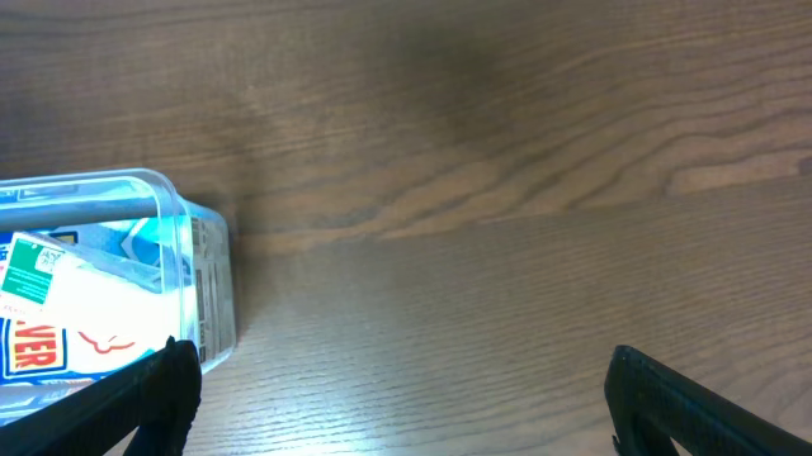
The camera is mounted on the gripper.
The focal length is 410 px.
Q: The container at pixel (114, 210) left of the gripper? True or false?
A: True.
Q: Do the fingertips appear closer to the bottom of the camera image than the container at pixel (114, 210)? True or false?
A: True.
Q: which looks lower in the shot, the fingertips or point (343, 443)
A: Point (343, 443).
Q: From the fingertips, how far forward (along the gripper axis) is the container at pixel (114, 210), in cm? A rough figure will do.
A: About 18 centimetres.
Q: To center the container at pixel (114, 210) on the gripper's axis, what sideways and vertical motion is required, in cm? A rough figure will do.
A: Left by 19 centimetres and down by 3 centimetres.
